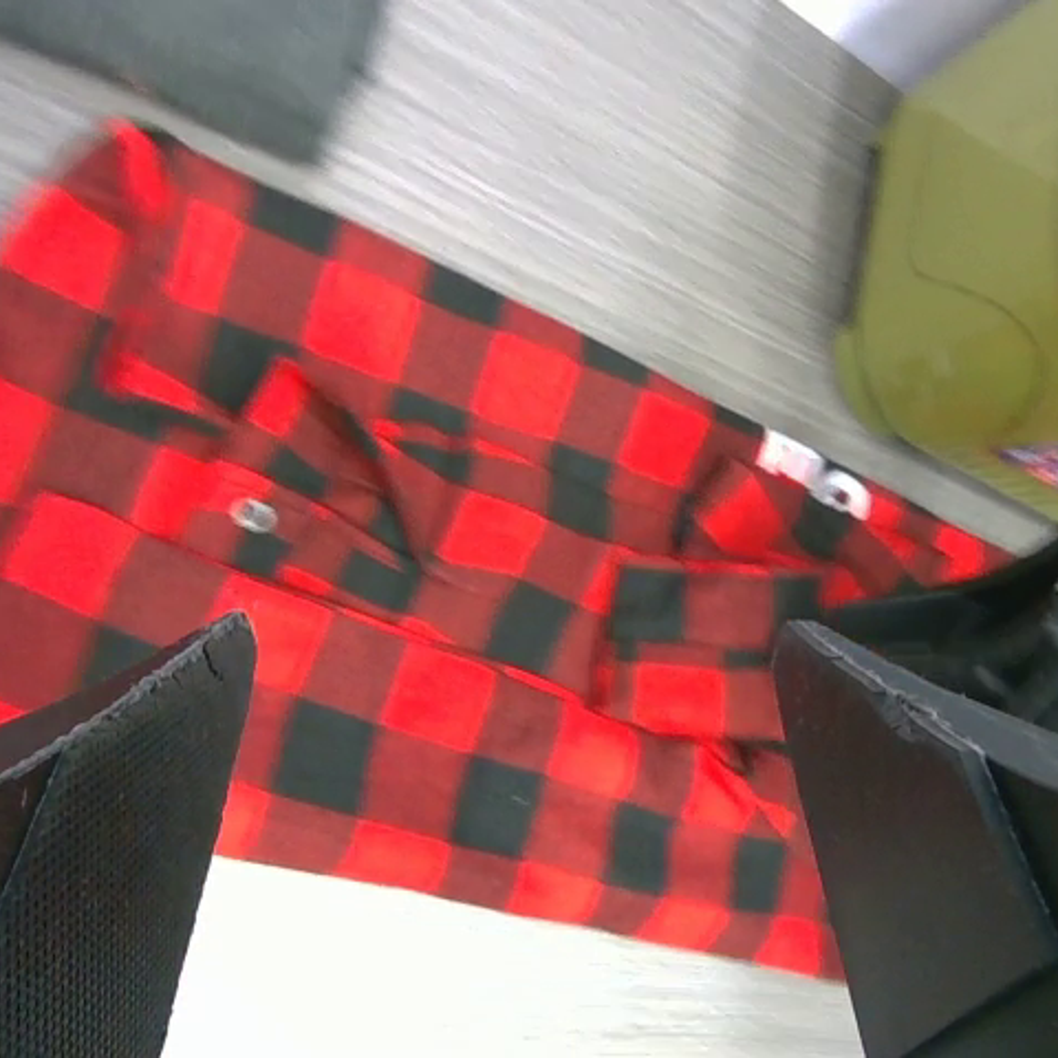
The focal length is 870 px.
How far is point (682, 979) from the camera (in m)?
0.424
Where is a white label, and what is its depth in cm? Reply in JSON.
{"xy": [805, 463], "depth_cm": 46.8}
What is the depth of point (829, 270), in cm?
51.1
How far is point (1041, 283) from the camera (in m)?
0.375
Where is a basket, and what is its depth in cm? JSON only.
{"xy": [1003, 245], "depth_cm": 39.5}
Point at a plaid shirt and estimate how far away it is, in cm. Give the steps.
Pixel: (433, 574)
Opposite edges: (305, 870), (531, 312)
Apparent span = √((531 − 305)² + (870 − 312)²) = 602 px
Real span ≈ 25.7 cm
Distance from the camera = focal length × real span / apparent span = 870 × 25.7 / 602 = 37.1 cm
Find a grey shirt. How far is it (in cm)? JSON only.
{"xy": [168, 45], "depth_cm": 31.7}
